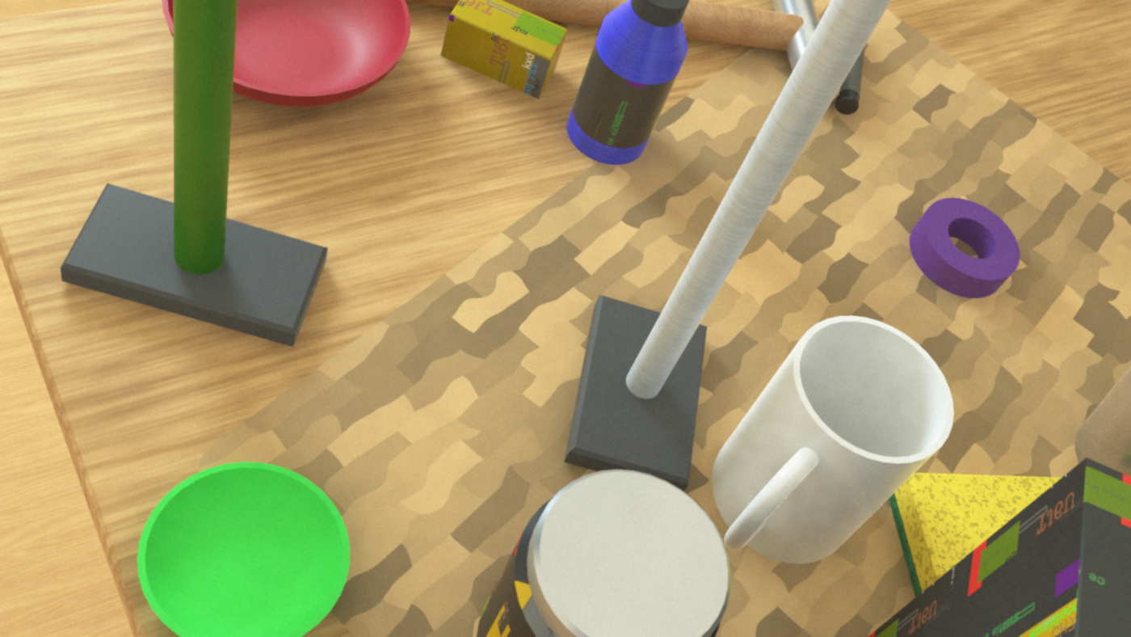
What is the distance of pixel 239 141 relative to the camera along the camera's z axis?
67.7 cm

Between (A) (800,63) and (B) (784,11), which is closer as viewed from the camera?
(A) (800,63)

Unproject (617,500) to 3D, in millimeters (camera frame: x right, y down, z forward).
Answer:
(21, 72, 486)

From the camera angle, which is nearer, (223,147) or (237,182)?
(223,147)

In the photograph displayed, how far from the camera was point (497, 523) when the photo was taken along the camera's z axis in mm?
583

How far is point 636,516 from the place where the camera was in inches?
19.07

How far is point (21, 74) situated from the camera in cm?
66.6

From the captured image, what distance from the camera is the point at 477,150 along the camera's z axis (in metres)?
0.72

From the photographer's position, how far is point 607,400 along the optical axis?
0.62m

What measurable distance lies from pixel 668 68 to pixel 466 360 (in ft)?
0.66

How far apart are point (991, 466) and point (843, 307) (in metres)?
0.12

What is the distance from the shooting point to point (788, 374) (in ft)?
1.80

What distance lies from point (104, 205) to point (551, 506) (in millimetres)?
292

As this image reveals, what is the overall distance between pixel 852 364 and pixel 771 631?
134 millimetres

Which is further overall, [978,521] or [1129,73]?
[1129,73]

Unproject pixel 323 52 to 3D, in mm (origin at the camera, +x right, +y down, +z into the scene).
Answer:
(-144, -158, 727)

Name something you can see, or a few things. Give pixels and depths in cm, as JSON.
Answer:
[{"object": "box", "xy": [504, 44], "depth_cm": 73.2}, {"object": "bowl", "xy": [313, 48], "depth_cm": 72.7}]

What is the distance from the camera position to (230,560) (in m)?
0.54
